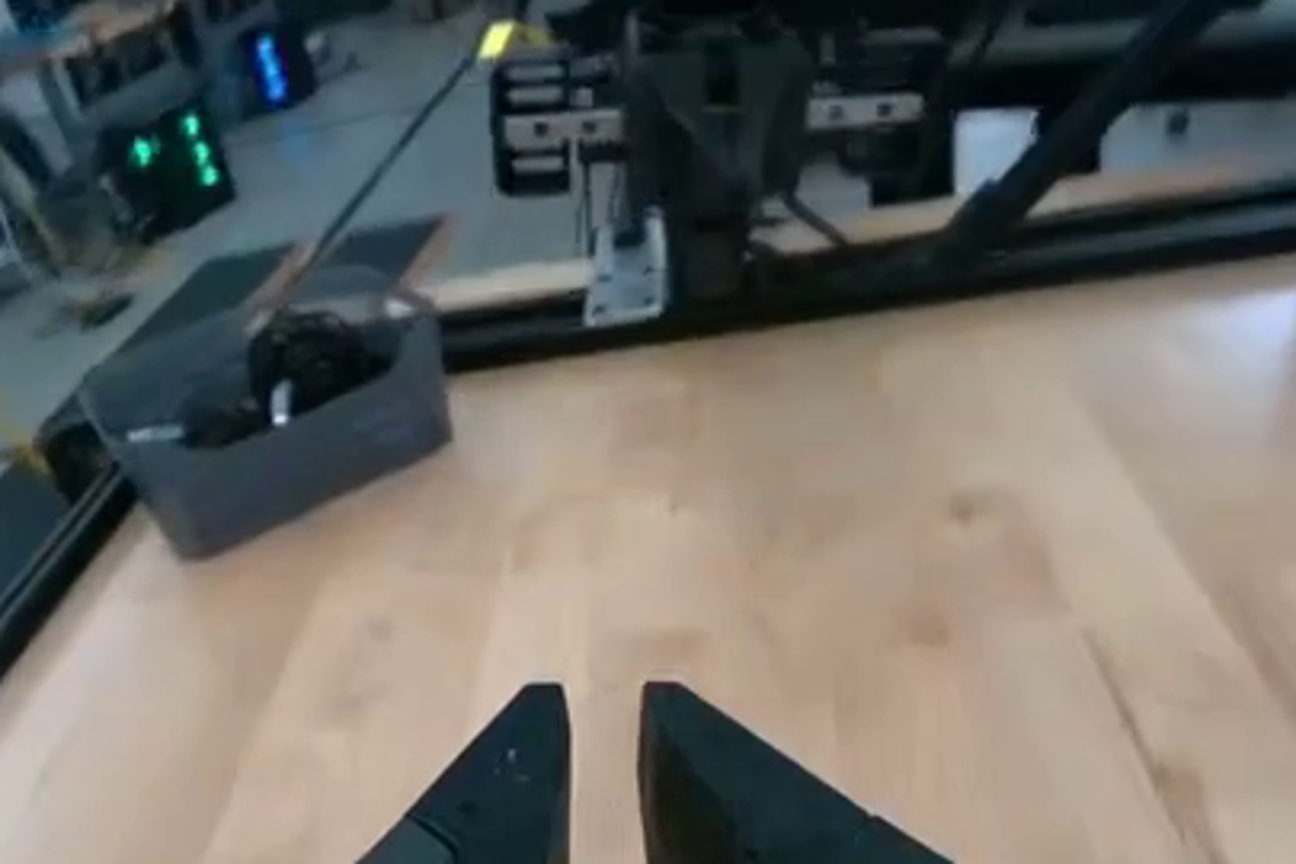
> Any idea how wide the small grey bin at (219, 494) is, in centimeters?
18
